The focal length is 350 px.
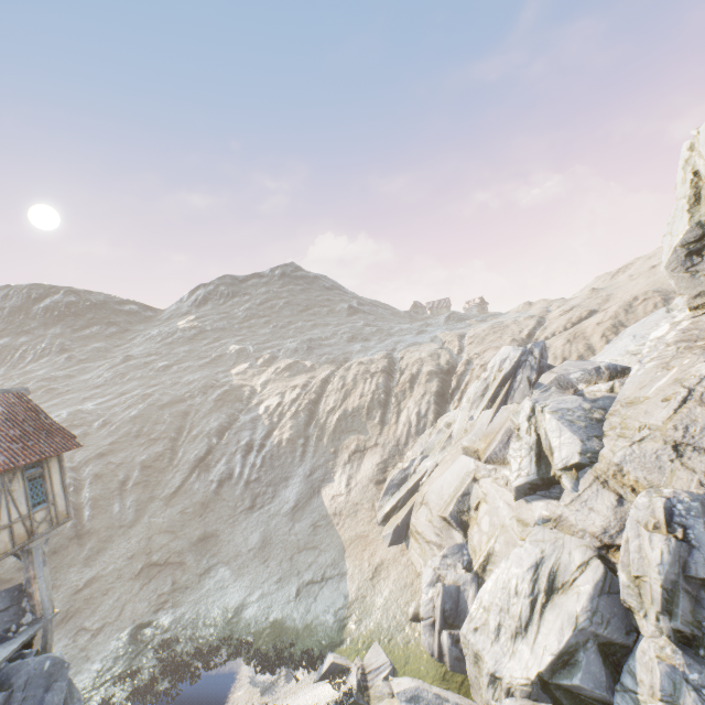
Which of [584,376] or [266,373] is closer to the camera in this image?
[584,376]

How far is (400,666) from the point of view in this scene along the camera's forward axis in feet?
51.1

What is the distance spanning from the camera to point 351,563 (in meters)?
23.0

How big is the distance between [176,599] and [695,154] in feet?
127

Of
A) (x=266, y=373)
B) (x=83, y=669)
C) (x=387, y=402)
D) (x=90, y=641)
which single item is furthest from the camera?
(x=266, y=373)

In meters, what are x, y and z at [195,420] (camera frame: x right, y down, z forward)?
(-20.35, 8.78, 45.69)

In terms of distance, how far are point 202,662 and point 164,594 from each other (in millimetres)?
6926

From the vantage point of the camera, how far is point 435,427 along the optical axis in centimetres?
3281

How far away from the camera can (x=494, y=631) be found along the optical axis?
13.0 m

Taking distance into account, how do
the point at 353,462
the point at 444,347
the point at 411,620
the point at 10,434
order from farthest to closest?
the point at 444,347 → the point at 353,462 → the point at 411,620 → the point at 10,434

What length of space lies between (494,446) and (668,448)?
934 centimetres

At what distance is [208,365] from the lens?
66875mm

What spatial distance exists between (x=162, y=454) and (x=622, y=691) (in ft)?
136

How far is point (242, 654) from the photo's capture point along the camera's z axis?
1855 centimetres

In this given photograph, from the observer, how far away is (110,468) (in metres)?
37.5

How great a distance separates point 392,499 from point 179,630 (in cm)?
1556

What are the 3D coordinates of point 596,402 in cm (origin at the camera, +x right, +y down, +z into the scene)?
(1245, 256, 1798)

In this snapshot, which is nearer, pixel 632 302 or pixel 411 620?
pixel 411 620

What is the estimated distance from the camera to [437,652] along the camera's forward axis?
15.5 metres

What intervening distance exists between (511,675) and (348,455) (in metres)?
23.7

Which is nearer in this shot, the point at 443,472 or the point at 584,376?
the point at 584,376

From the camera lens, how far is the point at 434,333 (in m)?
66.3

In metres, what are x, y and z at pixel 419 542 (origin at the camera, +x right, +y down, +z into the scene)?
(4.17, 11.90, 22.08)
